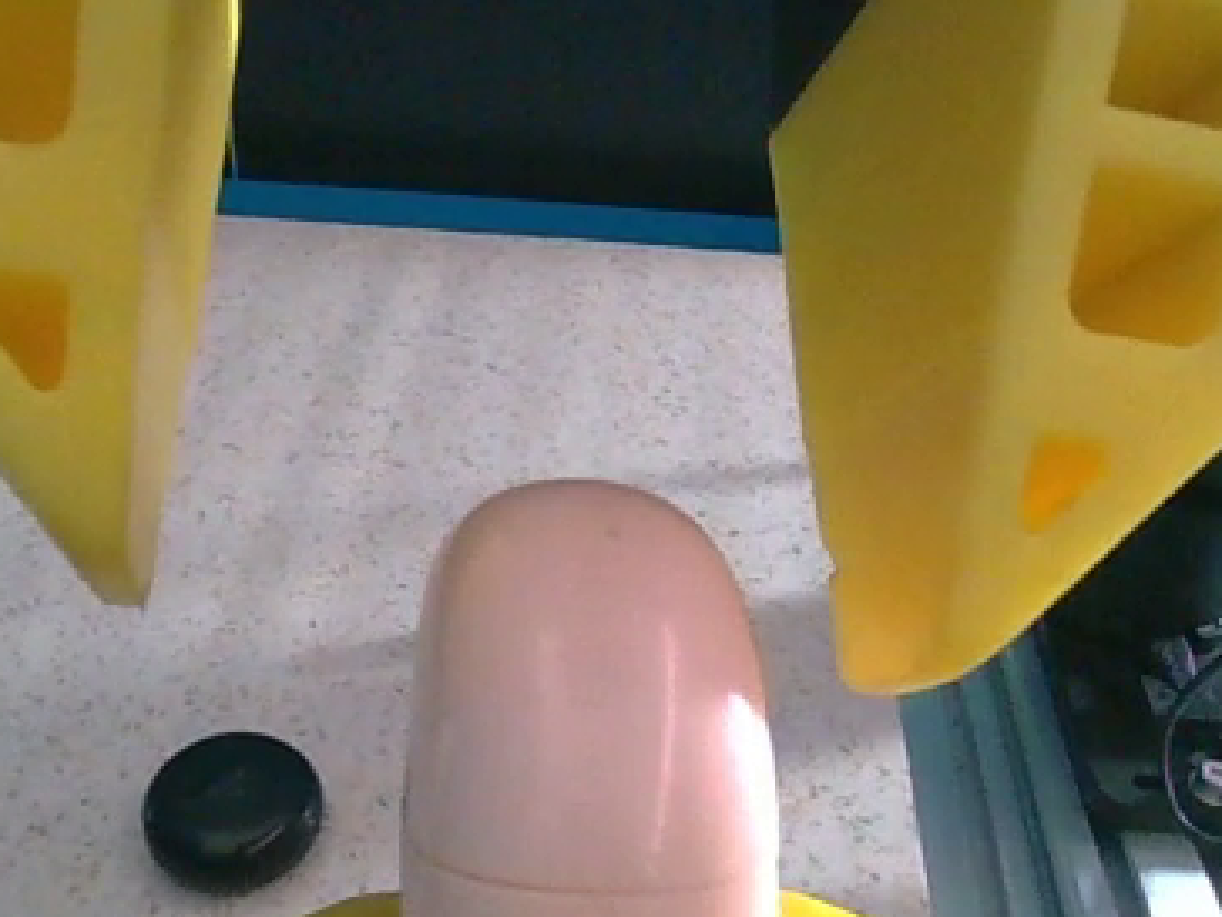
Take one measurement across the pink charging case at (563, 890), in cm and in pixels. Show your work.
Actual size ~ 1.9 cm
Edges: (401, 890), (777, 890)
Apparent size = 777 - 401 = 376 px
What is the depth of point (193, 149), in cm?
7.9
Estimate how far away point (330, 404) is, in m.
0.546
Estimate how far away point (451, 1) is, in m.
0.666
